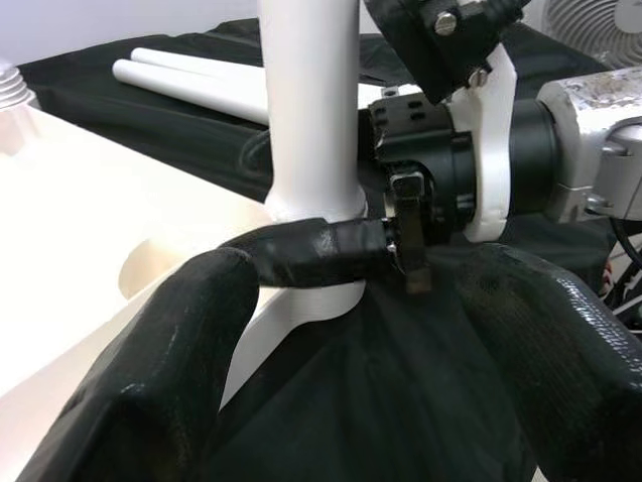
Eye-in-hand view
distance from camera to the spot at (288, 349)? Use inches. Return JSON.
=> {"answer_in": 8.2}
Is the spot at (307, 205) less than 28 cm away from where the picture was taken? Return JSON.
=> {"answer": true}
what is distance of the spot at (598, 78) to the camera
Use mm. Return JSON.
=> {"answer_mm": 147}
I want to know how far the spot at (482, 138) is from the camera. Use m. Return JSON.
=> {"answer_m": 0.134}
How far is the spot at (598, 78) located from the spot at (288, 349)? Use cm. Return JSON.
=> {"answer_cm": 17.5}
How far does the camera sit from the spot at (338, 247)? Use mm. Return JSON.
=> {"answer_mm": 151}
